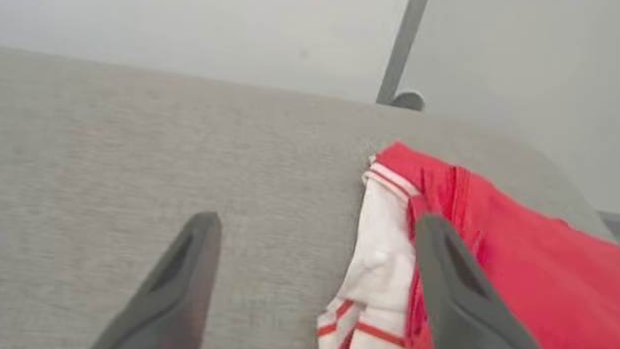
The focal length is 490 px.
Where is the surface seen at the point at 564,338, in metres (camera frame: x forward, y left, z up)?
(0.176, -0.092, -0.059)

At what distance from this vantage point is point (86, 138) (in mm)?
282

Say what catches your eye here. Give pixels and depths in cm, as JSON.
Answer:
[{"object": "garment", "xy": [552, 304], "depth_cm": 18.6}]

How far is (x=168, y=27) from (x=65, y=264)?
0.373 m

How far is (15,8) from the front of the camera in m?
0.512

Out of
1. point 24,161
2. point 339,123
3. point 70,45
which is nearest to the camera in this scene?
point 24,161

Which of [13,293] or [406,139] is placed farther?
[406,139]

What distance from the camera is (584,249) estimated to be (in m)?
0.225

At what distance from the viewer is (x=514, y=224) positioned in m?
0.221

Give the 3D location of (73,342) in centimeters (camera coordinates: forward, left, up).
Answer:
(18.6, 9.0, -6.4)

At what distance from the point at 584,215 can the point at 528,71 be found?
1.122 feet

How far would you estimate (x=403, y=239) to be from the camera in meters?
0.240

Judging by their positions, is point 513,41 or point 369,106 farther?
point 513,41

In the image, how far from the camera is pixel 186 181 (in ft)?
0.887

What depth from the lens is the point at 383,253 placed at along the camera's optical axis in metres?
0.220

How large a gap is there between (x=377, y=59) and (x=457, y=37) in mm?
115

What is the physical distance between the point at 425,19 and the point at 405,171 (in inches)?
13.80

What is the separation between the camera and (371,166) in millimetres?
289
